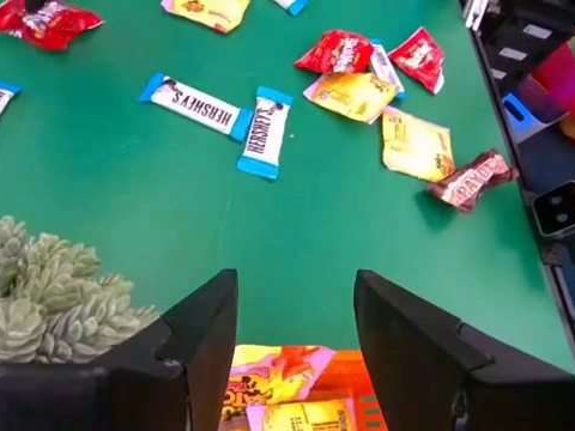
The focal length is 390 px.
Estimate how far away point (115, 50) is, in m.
0.345
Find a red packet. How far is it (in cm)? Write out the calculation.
Position in the image: (417, 55)
Opposite edges: (405, 41), (442, 84)
Apparent size = sqrt((442 - 405)**2 + (84 - 41)**2) = 57 px
True size ~ 7.0 cm
Distance from the camera = focal length * true size / apparent size = 390 * 7.0 / 57 = 47.9 cm
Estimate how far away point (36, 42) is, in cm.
32.1
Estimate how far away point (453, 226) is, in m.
0.347
